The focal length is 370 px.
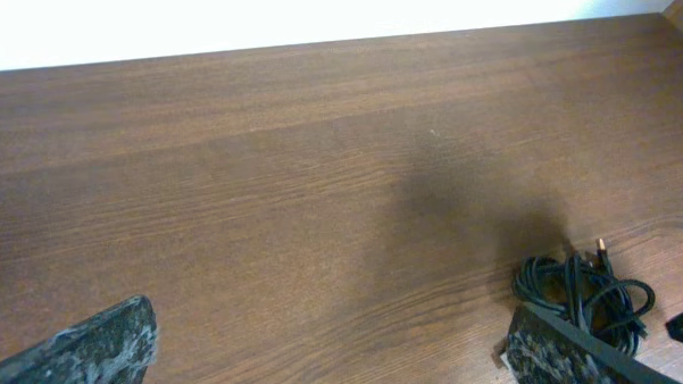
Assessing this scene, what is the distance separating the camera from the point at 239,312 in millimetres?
337

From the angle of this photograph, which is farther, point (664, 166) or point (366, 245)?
point (664, 166)

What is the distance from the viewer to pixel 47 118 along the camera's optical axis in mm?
402

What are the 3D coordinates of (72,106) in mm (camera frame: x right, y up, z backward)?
(-308, 98, -415)

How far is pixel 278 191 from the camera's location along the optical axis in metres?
0.409

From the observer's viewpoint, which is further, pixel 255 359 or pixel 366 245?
pixel 366 245

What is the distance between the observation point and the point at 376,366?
0.335m

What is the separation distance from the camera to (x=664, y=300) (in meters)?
0.429

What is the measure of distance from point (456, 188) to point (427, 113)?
12.2cm

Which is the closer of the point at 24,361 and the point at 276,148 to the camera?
the point at 24,361

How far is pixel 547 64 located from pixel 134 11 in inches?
24.77

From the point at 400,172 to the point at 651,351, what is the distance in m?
0.330

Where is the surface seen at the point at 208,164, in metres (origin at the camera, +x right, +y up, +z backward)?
(-0.149, 0.031, -0.410)

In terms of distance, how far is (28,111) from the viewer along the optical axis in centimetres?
40.2

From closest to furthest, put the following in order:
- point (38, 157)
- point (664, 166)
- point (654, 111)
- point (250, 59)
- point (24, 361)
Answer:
point (24, 361), point (38, 157), point (250, 59), point (664, 166), point (654, 111)

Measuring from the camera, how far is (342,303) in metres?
0.359

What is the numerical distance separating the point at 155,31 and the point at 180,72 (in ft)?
0.176

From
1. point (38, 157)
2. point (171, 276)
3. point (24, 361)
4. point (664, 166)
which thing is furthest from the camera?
point (664, 166)

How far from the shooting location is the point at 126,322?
81mm

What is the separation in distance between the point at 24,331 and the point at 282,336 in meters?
0.211

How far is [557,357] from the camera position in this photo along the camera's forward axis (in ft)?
0.255

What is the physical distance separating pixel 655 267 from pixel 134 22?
695 millimetres

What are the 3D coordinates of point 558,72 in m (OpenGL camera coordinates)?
(0.370, 0.204, -0.624)
